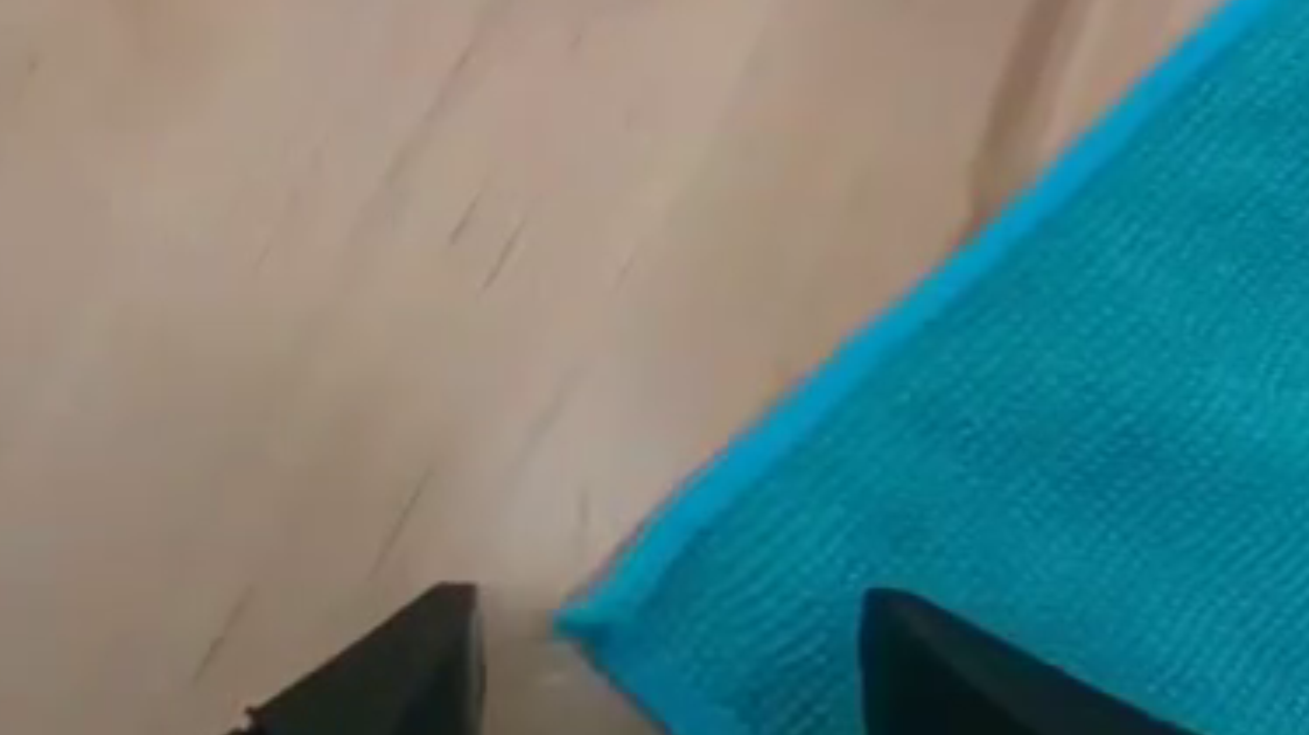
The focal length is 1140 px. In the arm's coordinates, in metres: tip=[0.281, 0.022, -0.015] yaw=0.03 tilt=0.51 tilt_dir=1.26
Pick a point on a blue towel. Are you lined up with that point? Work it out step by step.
Blue towel: pixel (1247, 439)
Spot straight below the gripper: (674, 636)
Error right in the picture: about 0.052 m
Error up in the picture: about 0.017 m
Picture right, in the arm's axes = (cos(yaw), sin(yaw)) = (cos(0.03), sin(0.03)) = (1.000, 0.030)
Picture up, in the arm's axes = (-sin(yaw), cos(yaw)) = (-0.030, 1.000)
Move = error right * picture right + error up * picture up = 0.052 * (1.000, 0.030) + 0.017 * (-0.030, 1.000) = (0.051, 0.019) m
Goal = tip + move = (0.281, 0.022) + (0.051, 0.019) = (0.332, 0.041) m
Length of the move = sqrt(0.051^2 + 0.019^2) = 0.054 m
Lined up (within 0.02 m)? 0.054 >= 0.02, so no
